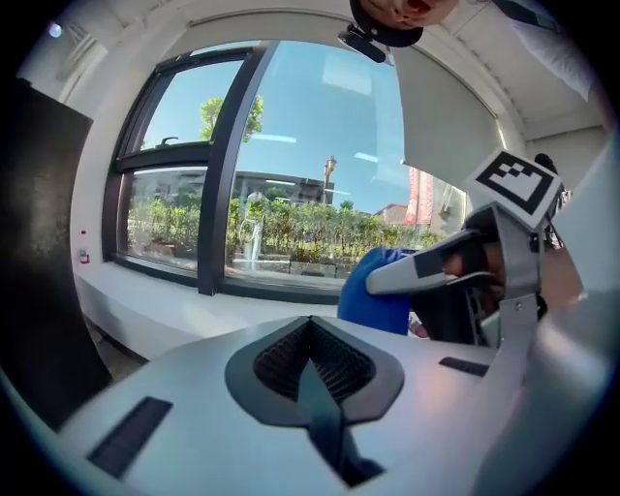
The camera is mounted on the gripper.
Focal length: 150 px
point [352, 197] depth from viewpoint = 730 millimeters.
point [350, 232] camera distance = 751 millimeters.
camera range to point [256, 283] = 694 millimeters.
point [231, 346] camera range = 62 millimeters.
